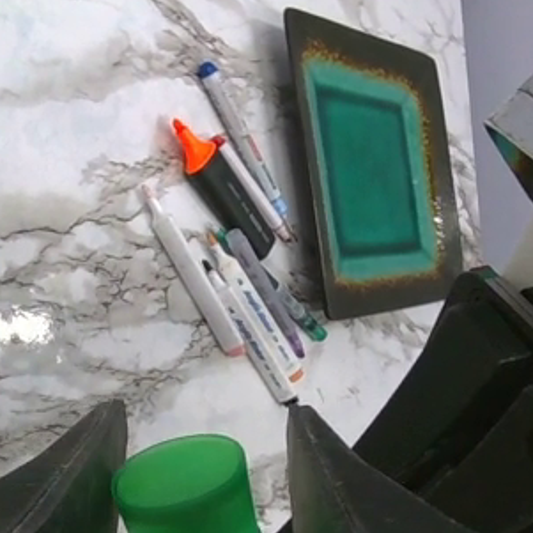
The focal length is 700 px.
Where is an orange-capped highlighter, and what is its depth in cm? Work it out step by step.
Position in the image: (209, 176)
Endpoints: (174, 119), (263, 255)
Span in pixels = sqrt((263 - 174)^2 + (255 - 119)^2) = 163 px
True span: about 9.7 cm
Depth = focal length * true span / span in pixels = 700 * 9.7 / 163 = 41.7 cm
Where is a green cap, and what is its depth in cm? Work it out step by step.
Position in the image: (183, 494)
Endpoints: (127, 528), (251, 498)
Span in pixels = sqrt((251 - 127)^2 + (528 - 498)^2) = 128 px
True span: about 2.6 cm
Depth = focal length * true span / span in pixels = 700 * 2.6 / 128 = 14.2 cm
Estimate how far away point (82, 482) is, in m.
0.10
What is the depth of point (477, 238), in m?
0.69
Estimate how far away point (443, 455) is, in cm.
17.3
